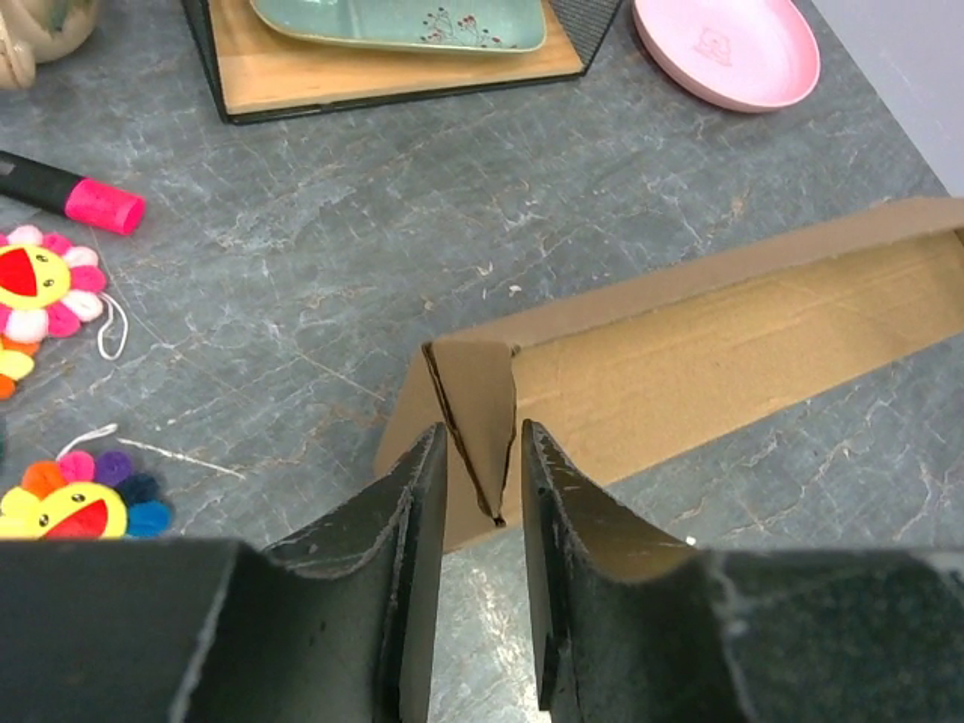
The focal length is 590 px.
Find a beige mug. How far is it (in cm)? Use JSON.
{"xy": [41, 30], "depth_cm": 33.9}
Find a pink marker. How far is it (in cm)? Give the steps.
Location: (88, 202)
Opposite edges: (61, 214), (75, 173)
Apparent span = √((75 - 61)² + (214 - 173)²) = 43 px
True span ≈ 2.6 cm
Distance from the camera = focal length · true span / apparent span = 590 · 2.6 / 43 = 35.7 cm
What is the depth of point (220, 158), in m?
0.386
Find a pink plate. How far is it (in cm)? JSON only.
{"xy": [744, 56], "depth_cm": 57.1}
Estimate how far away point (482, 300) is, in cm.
40.1
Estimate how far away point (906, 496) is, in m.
0.439
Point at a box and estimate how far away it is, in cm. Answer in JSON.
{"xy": [637, 369], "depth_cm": 20.2}
